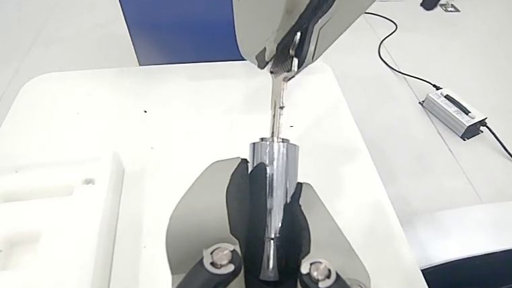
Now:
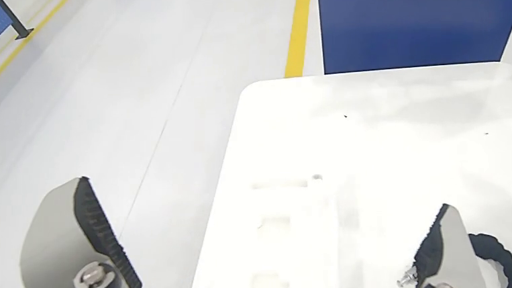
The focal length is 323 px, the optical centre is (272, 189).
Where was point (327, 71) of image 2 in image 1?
[139, 63]
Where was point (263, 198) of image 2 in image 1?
[10, 213]
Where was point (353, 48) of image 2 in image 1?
[165, 40]
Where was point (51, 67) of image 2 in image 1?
out of view
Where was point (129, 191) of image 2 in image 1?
out of view
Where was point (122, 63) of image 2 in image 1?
out of view
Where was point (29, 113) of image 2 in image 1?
out of view
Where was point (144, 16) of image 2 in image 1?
out of view
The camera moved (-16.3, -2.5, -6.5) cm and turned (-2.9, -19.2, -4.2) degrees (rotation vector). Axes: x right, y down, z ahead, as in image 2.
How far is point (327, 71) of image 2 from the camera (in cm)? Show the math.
Match in image 1: (139, 63)
Lens distortion: small
Corrected for the turn = (139, 63) rotated by (2.9, 19.2, 4.2) degrees = (262, 48)
Parallax in x = 262 - 327 = -65 px
Pixels from centre = 262 - 272 = -10 px
Depth = (focal length × move right - pixels from centre × move ahead) / parallax = (323 × (-16.3) - (-10) × (-6.5)) / (-65) = (-5264.9 - 65) / (-65) = -5329.9 / (-65) = 82.0 cm
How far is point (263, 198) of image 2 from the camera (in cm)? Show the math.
Match in image 1: (10, 213)
Lens distortion: too large to triangulate
Depth ≈ 53.0 cm
